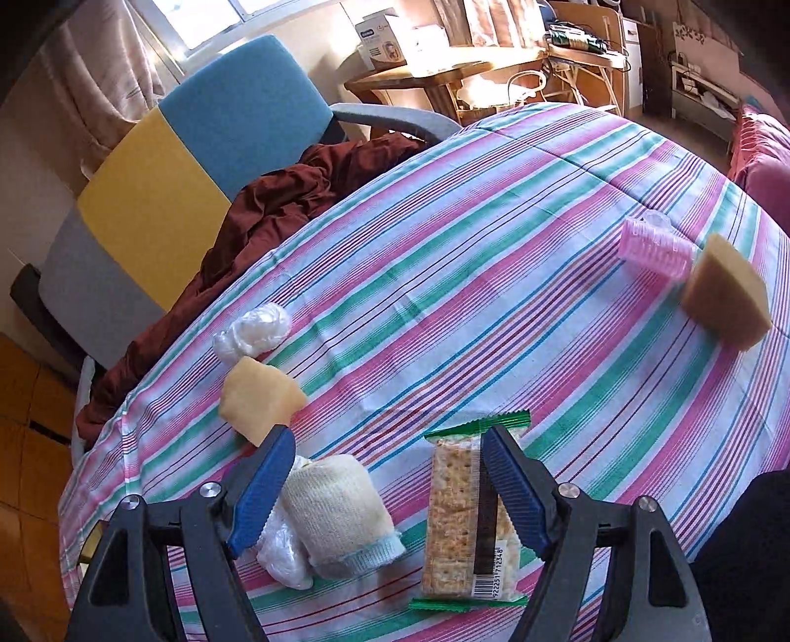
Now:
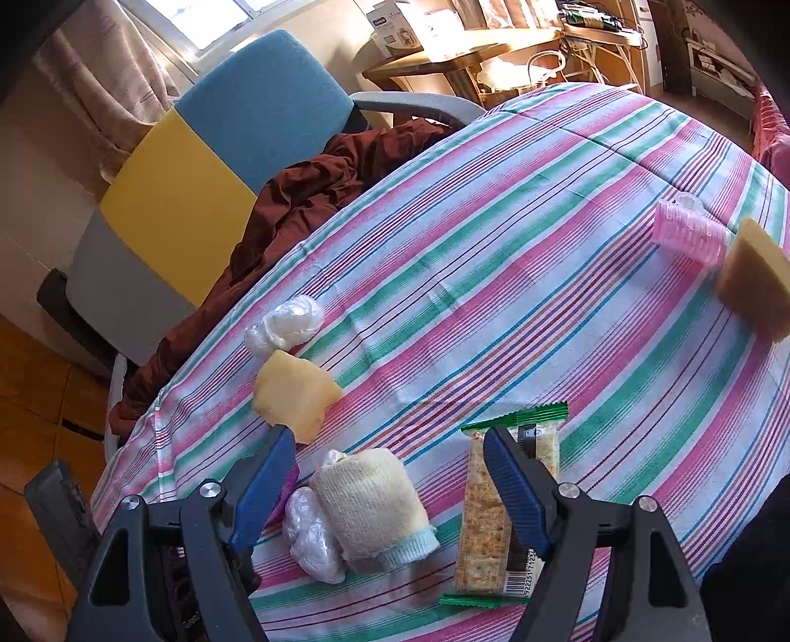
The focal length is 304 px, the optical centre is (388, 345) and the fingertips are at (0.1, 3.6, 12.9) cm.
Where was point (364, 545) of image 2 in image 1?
[331, 550]
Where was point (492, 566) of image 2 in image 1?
[458, 570]
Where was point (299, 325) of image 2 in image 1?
[267, 333]
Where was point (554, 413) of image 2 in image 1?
[517, 420]
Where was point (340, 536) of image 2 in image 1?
[306, 541]
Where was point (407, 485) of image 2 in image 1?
[372, 491]
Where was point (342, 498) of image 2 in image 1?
[308, 503]
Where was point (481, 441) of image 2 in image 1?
[445, 447]
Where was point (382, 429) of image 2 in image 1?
[347, 437]
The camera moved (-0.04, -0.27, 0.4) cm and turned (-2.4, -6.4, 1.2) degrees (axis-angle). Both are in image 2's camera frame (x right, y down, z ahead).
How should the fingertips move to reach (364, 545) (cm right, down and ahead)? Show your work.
Match in image 1: (331, 550)
Lens distortion: too large to triangulate
Estimated depth ≈ 13.0 cm
Right of the camera ≈ -1.2 cm
Down from the camera ≈ 10.2 cm
Offset = (right, down, depth) − fingertips = (-1.2, 10.2, 13.0) − (0.1, 3.6, 12.9) = (-1.3, 6.6, 0.1) cm
Is that point where the fingertips would close? no
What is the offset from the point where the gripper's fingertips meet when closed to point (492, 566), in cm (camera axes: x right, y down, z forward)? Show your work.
Match in image 1: (458, 570)
Lens distortion: too large to triangulate
Estimated depth ≈ 11.4 cm
Right of the camera ≈ 5.1 cm
Down from the camera ≈ 10.9 cm
Offset = (right, down, depth) − fingertips = (5.1, 10.9, 11.4) − (0.1, 3.6, 12.9) = (5.0, 7.3, -1.5) cm
Is that point where the fingertips would close? no
